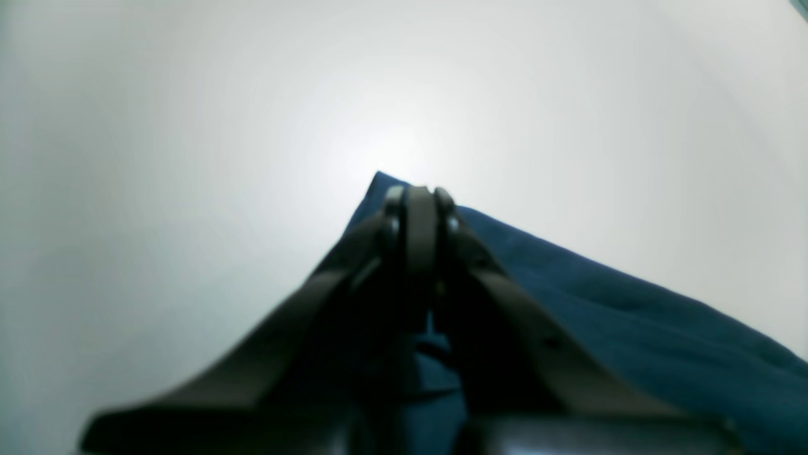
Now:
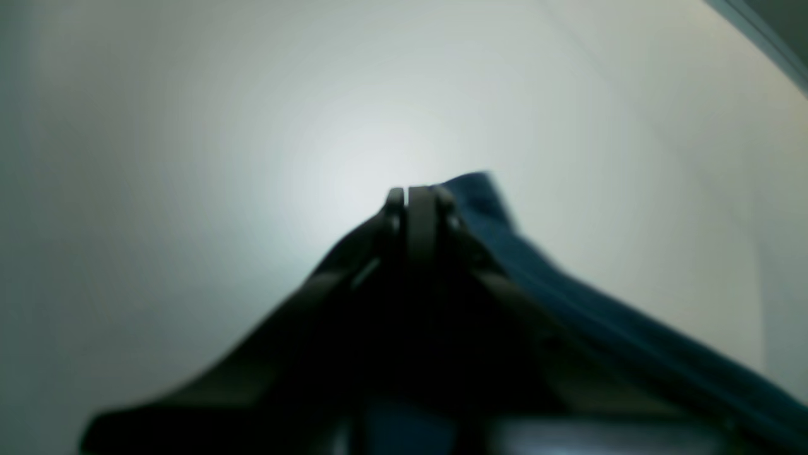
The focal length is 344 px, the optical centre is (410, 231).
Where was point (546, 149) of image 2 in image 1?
[570, 103]
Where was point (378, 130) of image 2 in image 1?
[371, 82]
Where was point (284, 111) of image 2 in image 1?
[262, 61]
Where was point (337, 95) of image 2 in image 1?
[324, 42]
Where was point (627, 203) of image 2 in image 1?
[665, 166]
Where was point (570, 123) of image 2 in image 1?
[599, 73]
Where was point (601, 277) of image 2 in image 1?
[633, 251]
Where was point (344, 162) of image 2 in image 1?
[331, 118]
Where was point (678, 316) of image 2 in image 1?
[725, 296]
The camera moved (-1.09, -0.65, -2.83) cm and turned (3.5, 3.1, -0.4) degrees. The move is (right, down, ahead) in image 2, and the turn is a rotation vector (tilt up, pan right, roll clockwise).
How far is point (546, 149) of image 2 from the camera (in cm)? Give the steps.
Match in image 1: (570, 103)
Lens distortion: small
Corrected for the turn = (570, 103) rotated by (-3.5, -3.1, 0.4) degrees = (546, 130)
Parallax in y = 130 - 149 = -19 px
Pixels from centre = 130 - 231 = -101 px
Depth = (focal length · move down - pixels from centre · move ahead) / parallax = (344 · (-0.65) - (-101) · (-2.83)) / (-19) = (-223.6 - 285.83) / (-19) = -509.43 / (-19) = 26.8 cm
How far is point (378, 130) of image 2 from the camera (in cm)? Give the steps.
Match in image 1: (371, 82)
Lens distortion: small
Corrected for the turn = (371, 82) rotated by (-3.5, -3.1, 0.4) degrees = (354, 105)
Parallax in y = 105 - 130 = -25 px
Pixels from centre = 105 - 231 = -126 px
Depth = (focal length · move down - pixels from centre · move ahead) / parallax = (344 · (-0.65) - (-126) · (-2.83)) / (-25) = (-223.6 - 356.58) / (-25) = -580.18 / (-25) = 23.2 cm
